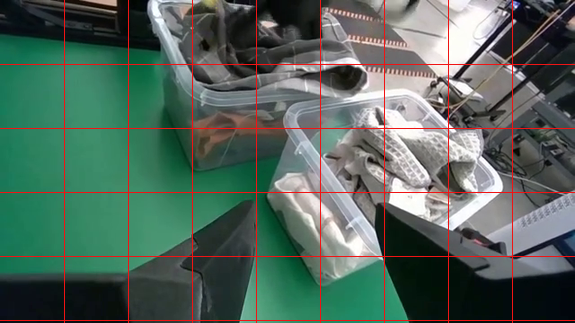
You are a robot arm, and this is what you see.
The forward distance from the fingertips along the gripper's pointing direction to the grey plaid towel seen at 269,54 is eight inches.
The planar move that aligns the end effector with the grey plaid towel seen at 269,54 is one inch to the left and two inches up.
